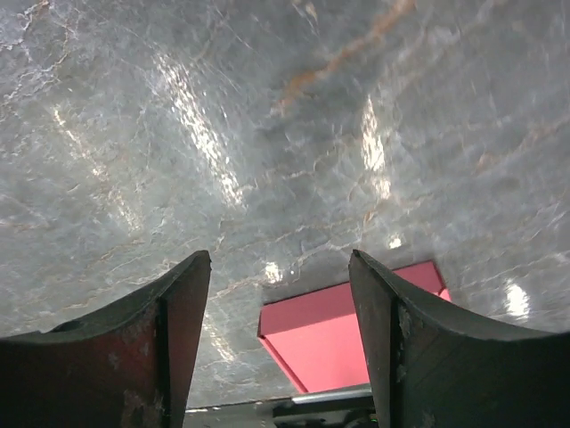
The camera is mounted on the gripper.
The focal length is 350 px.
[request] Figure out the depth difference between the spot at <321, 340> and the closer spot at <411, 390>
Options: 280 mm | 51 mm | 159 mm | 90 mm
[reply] 159 mm
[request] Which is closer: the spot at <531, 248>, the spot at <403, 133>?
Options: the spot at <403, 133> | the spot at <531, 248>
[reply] the spot at <403, 133>
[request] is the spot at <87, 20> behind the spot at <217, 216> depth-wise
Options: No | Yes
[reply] No
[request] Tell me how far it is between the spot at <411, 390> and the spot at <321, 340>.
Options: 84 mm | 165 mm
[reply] 165 mm
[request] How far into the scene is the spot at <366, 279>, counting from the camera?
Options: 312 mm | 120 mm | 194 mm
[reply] 120 mm
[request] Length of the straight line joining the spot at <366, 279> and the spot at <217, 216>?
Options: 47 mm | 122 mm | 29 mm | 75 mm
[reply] 122 mm
